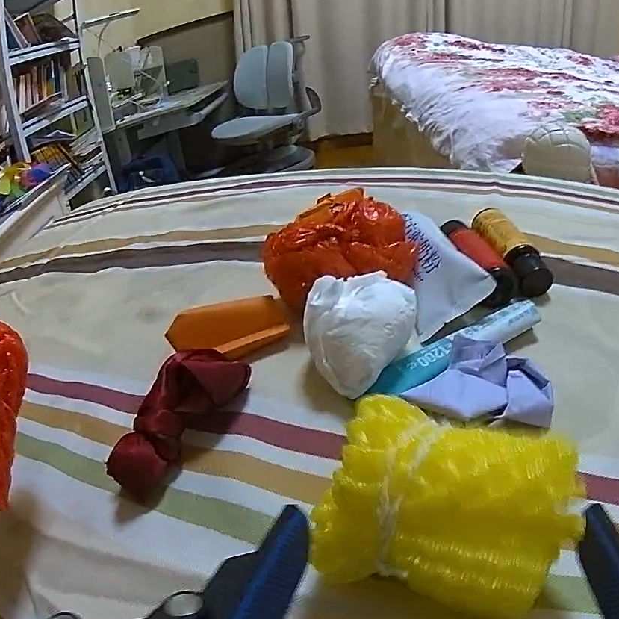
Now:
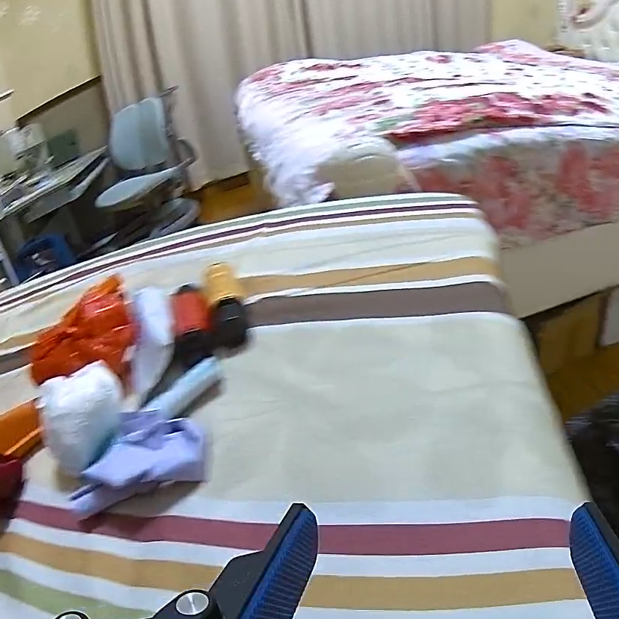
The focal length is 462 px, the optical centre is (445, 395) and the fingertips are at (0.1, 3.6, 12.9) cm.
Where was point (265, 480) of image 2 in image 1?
[616, 438]
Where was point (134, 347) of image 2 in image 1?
[423, 269]
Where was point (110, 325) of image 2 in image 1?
[390, 238]
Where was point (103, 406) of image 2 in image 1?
[410, 323]
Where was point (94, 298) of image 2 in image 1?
[364, 203]
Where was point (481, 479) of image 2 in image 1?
out of view
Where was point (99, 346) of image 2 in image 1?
[379, 256]
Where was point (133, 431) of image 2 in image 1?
[467, 359]
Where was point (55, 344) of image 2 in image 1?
[314, 240]
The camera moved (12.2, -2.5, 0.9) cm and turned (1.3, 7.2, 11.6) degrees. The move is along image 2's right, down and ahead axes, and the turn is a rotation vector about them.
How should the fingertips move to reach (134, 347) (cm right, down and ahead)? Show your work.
Match in image 1: (423, 269)
Lens distortion: too large to triangulate
Depth by eye ≈ 21.9 cm
Right of the camera ≈ -17.7 cm
Down from the camera ≈ -2.7 cm
From the fingertips = (right, down, depth) - fingertips = (-17.7, -2.7, 21.9) - (0.1, 3.6, 12.9) = (-17.8, -6.3, 9.0) cm
Is that point where the fingertips would close? no
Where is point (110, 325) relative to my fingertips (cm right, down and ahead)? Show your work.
Match in image 1: (390, 238)
Lens distortion: too large to triangulate
Depth by eye ≈ 21.2 cm
Right of the camera ≈ -19.2 cm
Down from the camera ≈ -4.0 cm
From the fingertips = (right, down, depth) - fingertips = (-19.2, -4.0, 21.2) - (0.1, 3.6, 12.9) = (-19.3, -7.6, 8.3) cm
Is that point where the fingertips would close? no
